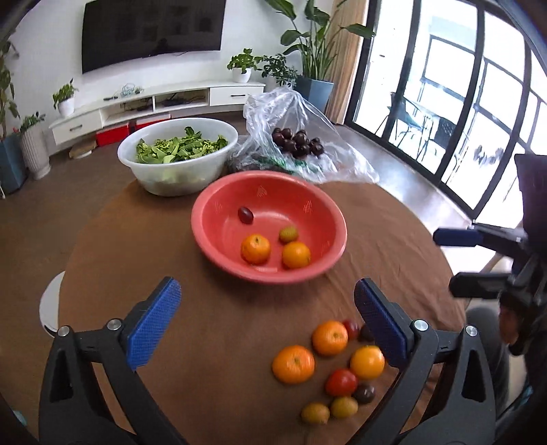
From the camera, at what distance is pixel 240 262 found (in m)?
0.268

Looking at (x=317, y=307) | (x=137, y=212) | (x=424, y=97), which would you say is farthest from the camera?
(x=424, y=97)

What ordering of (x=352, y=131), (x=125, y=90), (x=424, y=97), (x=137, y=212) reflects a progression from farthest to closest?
1. (x=352, y=131)
2. (x=424, y=97)
3. (x=125, y=90)
4. (x=137, y=212)

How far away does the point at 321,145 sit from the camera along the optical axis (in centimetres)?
44.0

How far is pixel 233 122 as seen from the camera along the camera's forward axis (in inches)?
74.69

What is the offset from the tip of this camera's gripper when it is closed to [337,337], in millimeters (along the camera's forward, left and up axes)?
(54, -71, -85)

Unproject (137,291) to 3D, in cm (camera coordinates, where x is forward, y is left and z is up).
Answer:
(21.8, 16.2, -9.0)

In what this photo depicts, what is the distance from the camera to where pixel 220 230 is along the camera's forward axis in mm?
294

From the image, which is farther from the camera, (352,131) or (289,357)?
(352,131)

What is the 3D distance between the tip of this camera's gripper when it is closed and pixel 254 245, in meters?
0.131

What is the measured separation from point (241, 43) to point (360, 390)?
244.2 centimetres

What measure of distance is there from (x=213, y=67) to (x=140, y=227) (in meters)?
2.084

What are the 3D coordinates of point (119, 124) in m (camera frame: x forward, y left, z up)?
(1.419, 1.338, 0.863)

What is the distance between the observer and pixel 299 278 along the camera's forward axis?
0.660ft

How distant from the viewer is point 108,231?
0.274m

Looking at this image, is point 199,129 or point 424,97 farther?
point 424,97

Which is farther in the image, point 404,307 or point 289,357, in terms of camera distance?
point 404,307

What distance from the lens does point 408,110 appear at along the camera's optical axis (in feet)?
5.950

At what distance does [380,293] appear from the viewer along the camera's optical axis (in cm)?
8.4

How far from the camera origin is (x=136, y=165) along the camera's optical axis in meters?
0.268

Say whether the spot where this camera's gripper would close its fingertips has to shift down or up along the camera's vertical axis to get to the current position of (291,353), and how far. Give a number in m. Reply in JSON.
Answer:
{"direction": "down", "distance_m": 0.090}

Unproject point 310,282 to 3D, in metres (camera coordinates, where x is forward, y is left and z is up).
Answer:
(0.263, -0.055, -0.082)

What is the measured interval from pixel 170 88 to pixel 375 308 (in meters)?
2.027

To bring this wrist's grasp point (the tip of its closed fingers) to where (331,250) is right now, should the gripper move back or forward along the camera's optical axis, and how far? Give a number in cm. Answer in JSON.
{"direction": "forward", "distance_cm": 10.4}

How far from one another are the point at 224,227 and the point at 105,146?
6.466ft

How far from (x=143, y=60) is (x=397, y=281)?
7.483ft

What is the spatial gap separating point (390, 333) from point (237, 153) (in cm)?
38.1
